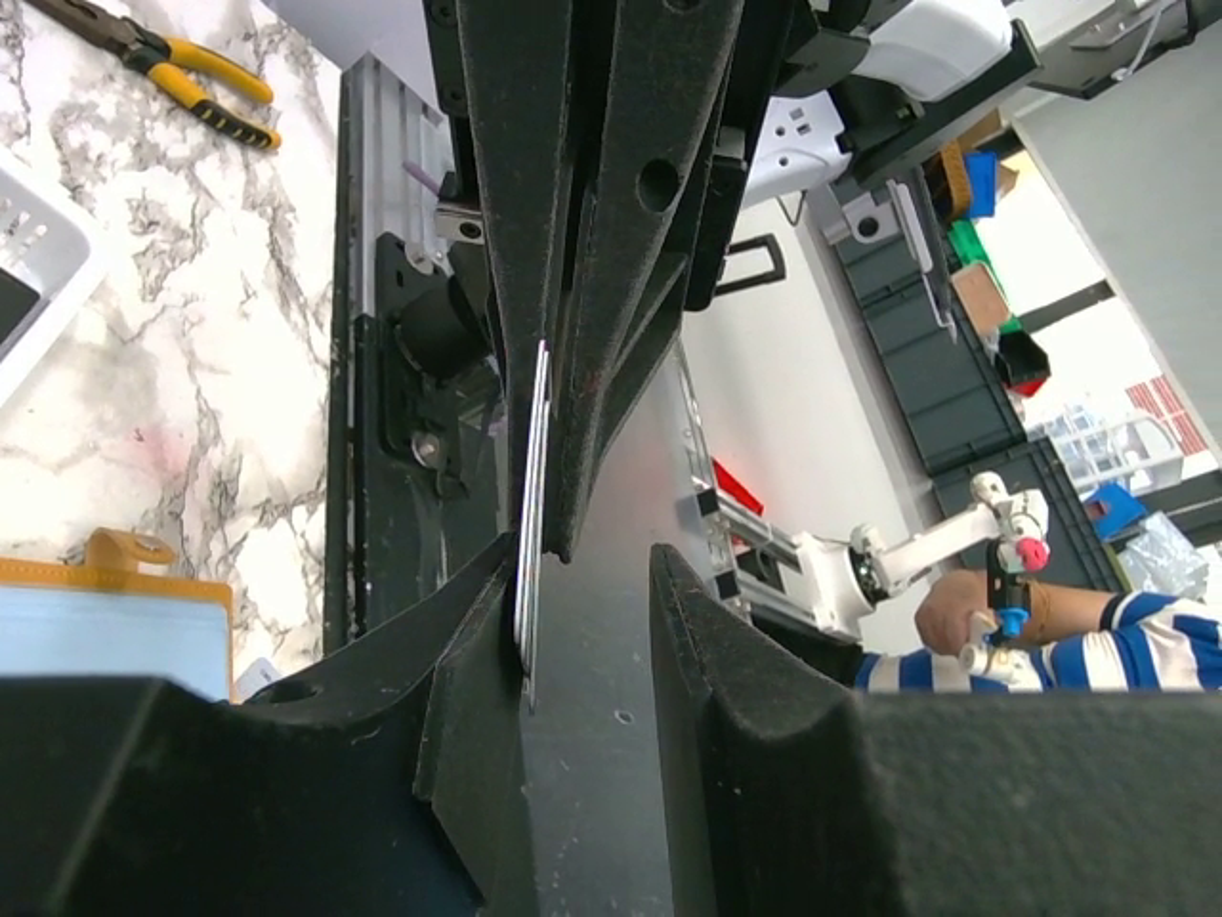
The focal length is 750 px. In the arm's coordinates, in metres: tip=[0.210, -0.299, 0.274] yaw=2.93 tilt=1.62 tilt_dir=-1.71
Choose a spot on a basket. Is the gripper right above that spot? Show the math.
Basket: pixel (52, 266)
Spot straight below the gripper: (8, 831)
Offset right in the picture ≈ -0.105 m, ignoring height (the point only appears right of the landing spot because of the viewpoint)
Offset up in the picture ≈ 0.210 m
Picture right, in the arm's axes = (cos(yaw), sin(yaw)) = (cos(2.93), sin(2.93)) = (-0.978, 0.210)
Picture up, in the arm's axes = (-sin(yaw), cos(yaw)) = (-0.210, -0.978)
Move = offset right · picture right + offset up · picture up = -0.105 · (-0.978, 0.210) + 0.210 · (-0.210, -0.978) = (0.059, -0.227) m
Goal = tip + move = (0.210, -0.299) + (0.059, -0.227) = (0.269, -0.526) m
Distance to move = √(0.059² + (-0.227)²) = 0.235 m
Lined up (within 0.02 m)? 0.235 ≥ 0.02, so no
